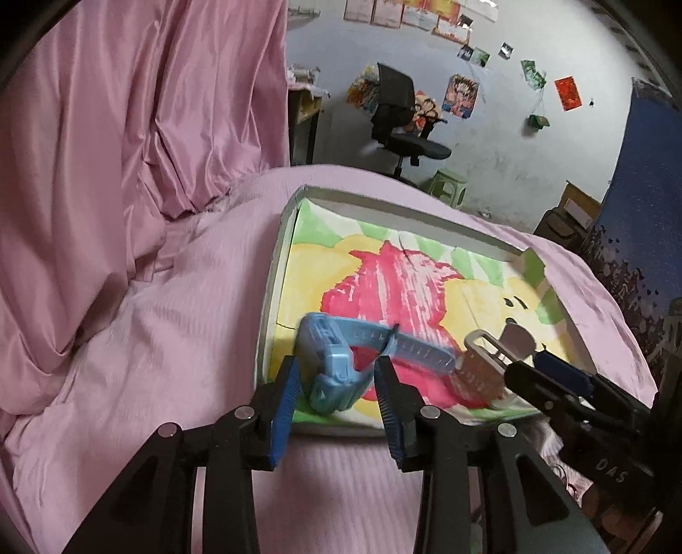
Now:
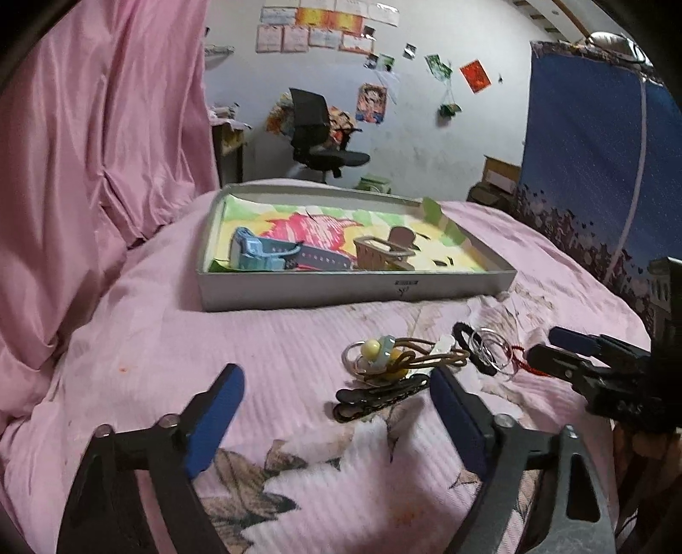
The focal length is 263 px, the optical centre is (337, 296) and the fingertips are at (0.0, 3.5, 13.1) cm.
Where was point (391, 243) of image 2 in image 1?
[505, 348]
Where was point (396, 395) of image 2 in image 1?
out of view
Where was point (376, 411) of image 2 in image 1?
out of view
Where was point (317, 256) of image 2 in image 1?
[416, 349]
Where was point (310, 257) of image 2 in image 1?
[408, 349]
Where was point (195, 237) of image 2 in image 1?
[250, 271]
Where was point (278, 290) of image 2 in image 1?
[368, 437]
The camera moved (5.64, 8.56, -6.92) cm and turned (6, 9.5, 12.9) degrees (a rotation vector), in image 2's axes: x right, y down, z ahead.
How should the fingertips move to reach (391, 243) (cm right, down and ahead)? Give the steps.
In image 1: (505, 348)
Lens distortion: large, but it mostly cancels out here
Without the rotation = (505, 348) rotated by (-6, -9.5, -12.9) degrees = (461, 339)
Disparity in y = 339 − 243 = 96 px
Pixels from centre = 339 − 296 = 43 px
Depth = (focal length × move down − pixels from centre × move ahead) ÷ disparity = (263 × 8.56 − 43 × (-6.92)) ÷ 96 = (2251.28 − (-297.56)) ÷ 96 = 2548.84 ÷ 96 = 26.6 cm
Right of the camera ≈ 5.7 cm
Down from the camera ≈ -5.6 cm
From the fingertips = (right, down, depth) − fingertips = (5.7, -5.6, 26.6) − (0.0, 3.5, 13.1) = (5.7, -9.1, 13.5) cm
Between the fingers? no
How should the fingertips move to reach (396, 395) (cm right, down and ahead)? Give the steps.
In image 1: out of view, so can't triangulate
Depth ≈ 12.2 cm
Right of the camera ≈ 2.9 cm
Down from the camera ≈ 4.9 cm
From the fingertips = (right, down, depth) − fingertips = (2.9, 4.9, 12.2) − (0.0, 3.5, 13.1) = (2.9, 1.4, -0.9) cm
Between the fingers? maybe
